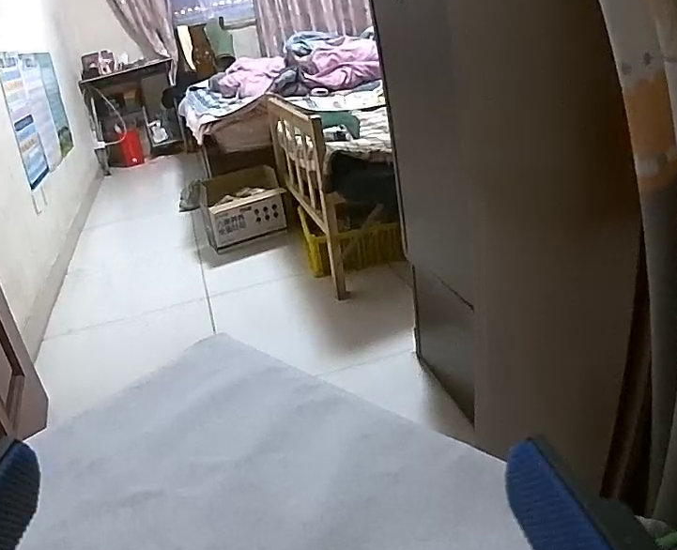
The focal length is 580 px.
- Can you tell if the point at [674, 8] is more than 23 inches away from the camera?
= no
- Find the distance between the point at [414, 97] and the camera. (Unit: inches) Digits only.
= 37.9
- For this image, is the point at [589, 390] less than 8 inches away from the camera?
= no
